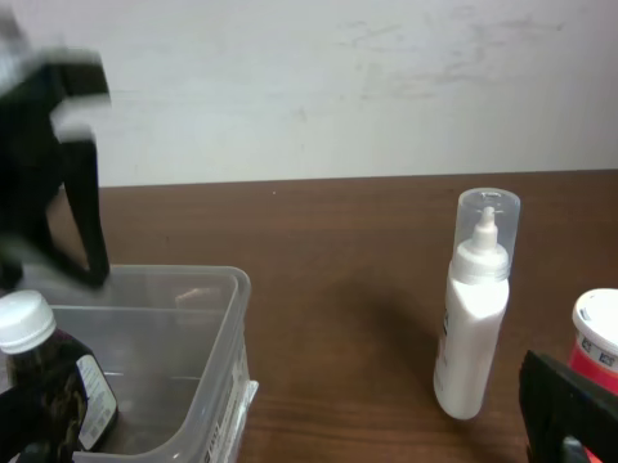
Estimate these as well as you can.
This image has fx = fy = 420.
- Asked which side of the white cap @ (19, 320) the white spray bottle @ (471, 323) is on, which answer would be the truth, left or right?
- right
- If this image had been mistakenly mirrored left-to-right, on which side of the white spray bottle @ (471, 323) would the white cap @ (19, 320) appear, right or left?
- right
